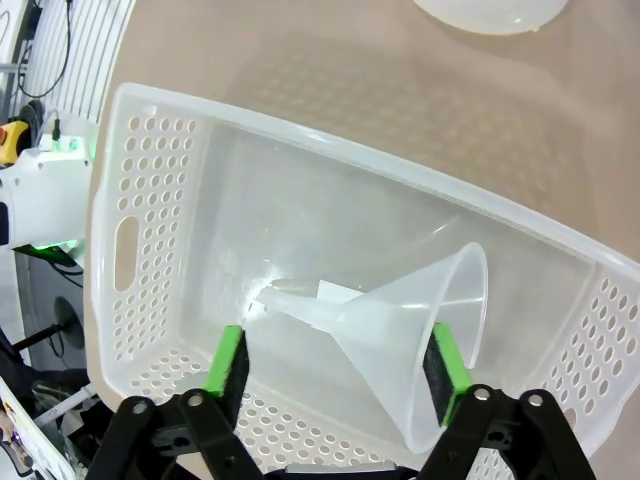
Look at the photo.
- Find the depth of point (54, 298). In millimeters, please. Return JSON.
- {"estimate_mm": 1876}
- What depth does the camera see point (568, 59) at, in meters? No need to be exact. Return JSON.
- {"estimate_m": 0.14}
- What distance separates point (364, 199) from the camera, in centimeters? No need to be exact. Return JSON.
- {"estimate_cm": 20}
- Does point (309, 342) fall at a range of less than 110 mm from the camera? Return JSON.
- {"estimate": false}
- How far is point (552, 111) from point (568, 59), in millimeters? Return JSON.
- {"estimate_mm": 33}
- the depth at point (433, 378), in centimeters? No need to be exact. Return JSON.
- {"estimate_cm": 13}
